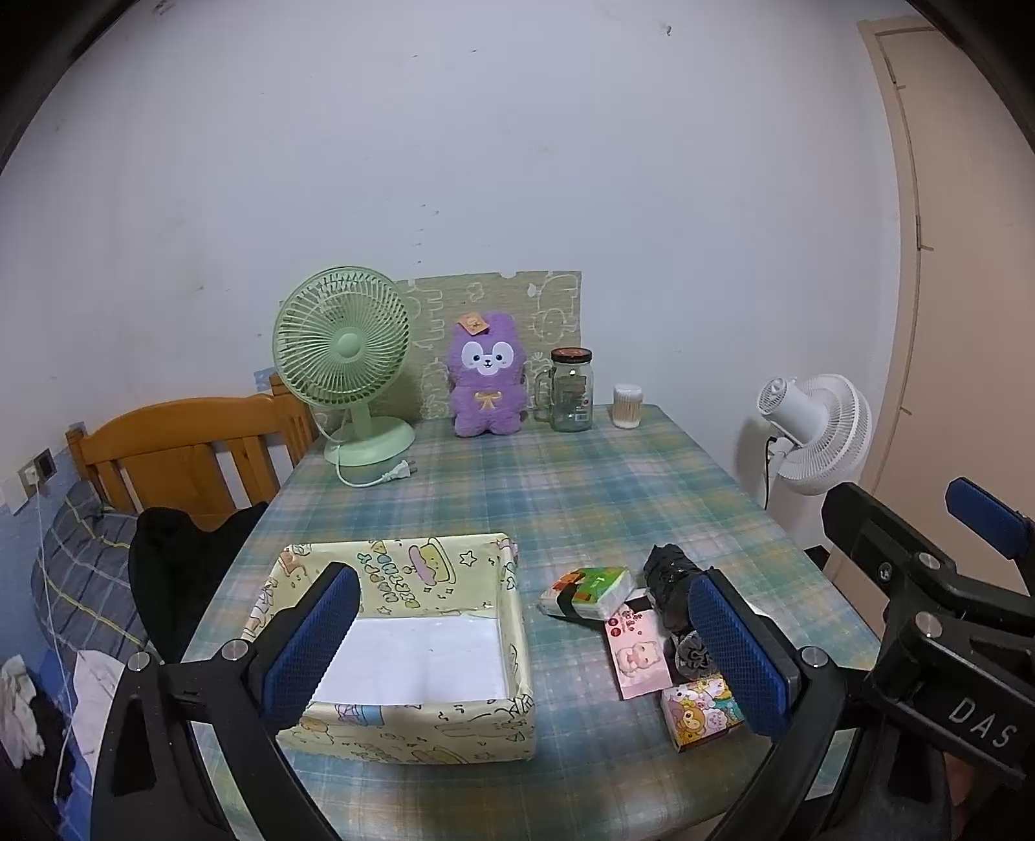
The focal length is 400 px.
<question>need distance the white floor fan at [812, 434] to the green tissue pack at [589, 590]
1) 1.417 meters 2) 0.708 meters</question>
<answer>2)</answer>
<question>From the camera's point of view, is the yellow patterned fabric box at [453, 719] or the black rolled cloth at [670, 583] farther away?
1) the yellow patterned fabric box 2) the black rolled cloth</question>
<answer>2)</answer>
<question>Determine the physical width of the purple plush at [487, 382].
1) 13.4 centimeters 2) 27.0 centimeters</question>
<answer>1)</answer>
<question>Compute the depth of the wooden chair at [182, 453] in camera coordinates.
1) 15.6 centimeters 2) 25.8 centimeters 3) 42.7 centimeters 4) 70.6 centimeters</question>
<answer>4)</answer>
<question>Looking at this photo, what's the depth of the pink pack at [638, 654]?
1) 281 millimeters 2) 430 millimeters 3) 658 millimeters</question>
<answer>1)</answer>
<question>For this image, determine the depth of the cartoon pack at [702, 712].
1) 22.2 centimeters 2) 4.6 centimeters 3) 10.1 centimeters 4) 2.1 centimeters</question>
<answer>1)</answer>
